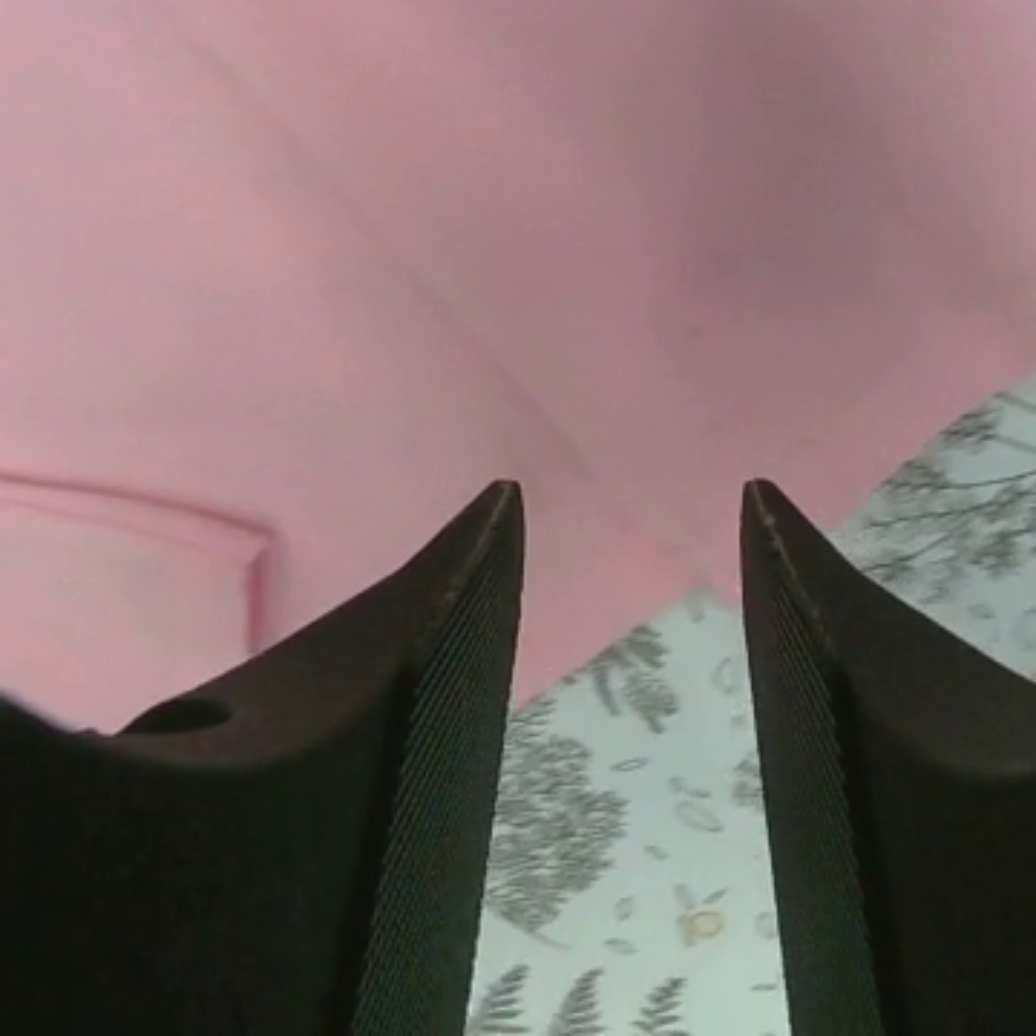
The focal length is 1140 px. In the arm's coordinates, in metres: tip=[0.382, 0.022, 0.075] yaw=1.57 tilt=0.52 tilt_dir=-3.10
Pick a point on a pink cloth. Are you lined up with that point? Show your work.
Pink cloth: pixel (315, 93)
Where the gripper would land: (643, 340)
Gap right in the picture ≈ -0.057 m
Gap up in the picture ≈ 0.045 m
Picture right, in the arm's axes = (cos(yaw), sin(yaw)) = (cos(1.57), sin(1.57)) = (0.001, 1.000)
Picture up, in the arm's axes = (-sin(yaw), cos(yaw)) = (-1.000, 0.001)
Move = gap right · picture right + gap up · picture up = -0.057 · (0.001, 1.000) + 0.045 · (-1.000, 0.001) = (-0.045, -0.057) m
Target = tip + move = (0.382, 0.022) + (-0.045, -0.057) = (0.337, -0.035) m
Distance to move = √((-0.045)² + (-0.057)²) = 0.073 m
Lined up (within 0.02 m)? 0.073 ≥ 0.02, so no
